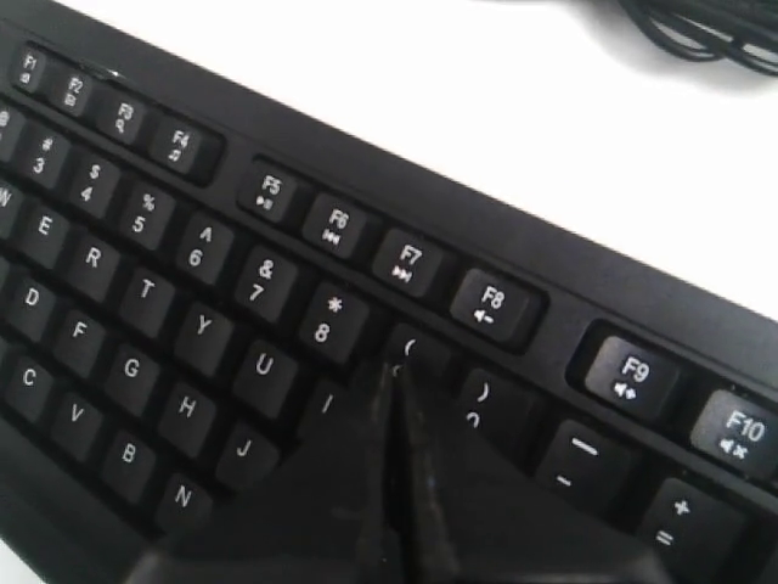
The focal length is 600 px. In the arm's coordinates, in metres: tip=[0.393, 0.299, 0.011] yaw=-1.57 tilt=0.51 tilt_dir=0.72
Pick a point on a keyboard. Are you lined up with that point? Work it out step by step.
Keyboard: pixel (212, 252)
Spot straight below the gripper: (404, 428)
Gap right in the image ≈ -0.050 m
Gap up in the image ≈ 0.037 m
Image right, in the arm's axes = (cos(yaw), sin(yaw)) = (cos(-1.57), sin(-1.57)) = (0.001, -1.000)
Image up, in the arm's axes = (-sin(yaw), cos(yaw)) = (1.000, 0.001)
Move = gap right * image right + gap up * image up = -0.050 * (0.001, -1.000) + 0.037 * (1.000, 0.001) = (0.037, 0.050) m
New position = tip + move = (0.393, 0.299) + (0.037, 0.050) = (0.430, 0.349) m
Length of the move = sqrt(0.037^2 + 0.050^2) = 0.062 m
Lined up (within 0.02 m)? 0.062 >= 0.02, so no
